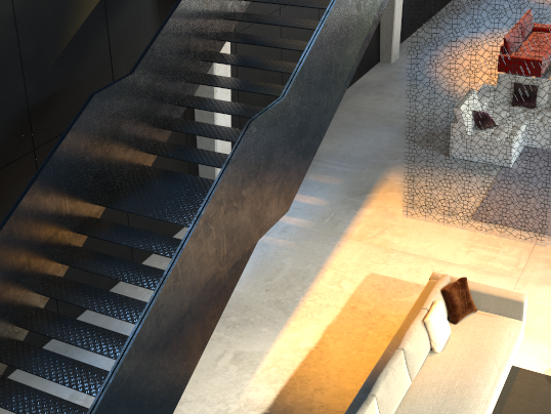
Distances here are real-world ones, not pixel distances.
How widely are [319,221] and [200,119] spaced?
214cm

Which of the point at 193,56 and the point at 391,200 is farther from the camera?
the point at 391,200

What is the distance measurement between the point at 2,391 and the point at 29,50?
3.28m

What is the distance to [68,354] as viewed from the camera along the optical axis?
32.8 ft

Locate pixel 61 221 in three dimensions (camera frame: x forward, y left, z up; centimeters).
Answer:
(851, 202, -13)

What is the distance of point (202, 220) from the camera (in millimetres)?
7373

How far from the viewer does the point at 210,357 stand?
9886 millimetres

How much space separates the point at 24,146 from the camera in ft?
29.9

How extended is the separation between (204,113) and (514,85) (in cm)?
559

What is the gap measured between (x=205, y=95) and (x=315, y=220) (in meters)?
2.30

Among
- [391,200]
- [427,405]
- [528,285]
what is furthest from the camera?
[391,200]

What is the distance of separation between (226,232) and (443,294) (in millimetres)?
2885

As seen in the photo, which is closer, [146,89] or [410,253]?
[146,89]

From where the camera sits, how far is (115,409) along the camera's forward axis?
6774 millimetres

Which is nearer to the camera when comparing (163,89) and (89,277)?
(163,89)

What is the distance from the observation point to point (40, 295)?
8.46 m

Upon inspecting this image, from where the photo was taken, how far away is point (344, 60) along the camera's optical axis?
31.0 feet

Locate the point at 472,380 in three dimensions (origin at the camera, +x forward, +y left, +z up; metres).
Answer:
(8.82, -1.87, -1.63)

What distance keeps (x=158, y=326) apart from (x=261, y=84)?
3.72 m

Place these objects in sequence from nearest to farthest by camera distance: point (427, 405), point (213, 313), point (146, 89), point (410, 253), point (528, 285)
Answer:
point (213, 313) → point (427, 405) → point (146, 89) → point (528, 285) → point (410, 253)

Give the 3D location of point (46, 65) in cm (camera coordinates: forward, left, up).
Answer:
(914, 237, 146)

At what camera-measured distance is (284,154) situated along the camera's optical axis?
854 cm

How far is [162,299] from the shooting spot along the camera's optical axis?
7.06 meters
